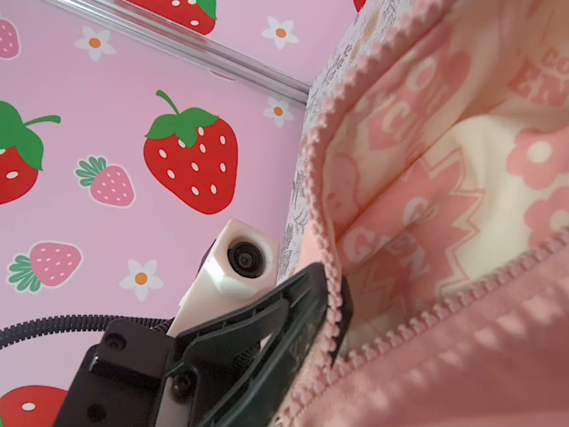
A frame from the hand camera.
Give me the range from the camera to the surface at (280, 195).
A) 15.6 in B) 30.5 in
B) 30.5 in
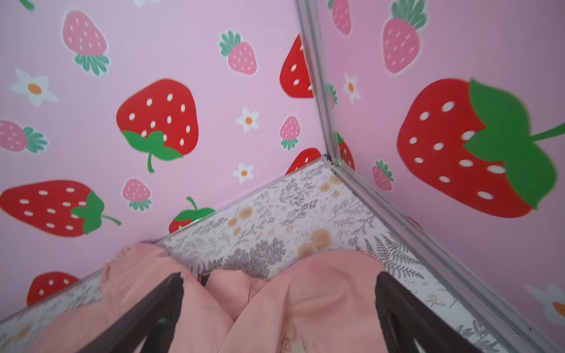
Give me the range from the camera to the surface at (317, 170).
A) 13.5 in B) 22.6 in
B) 22.6 in
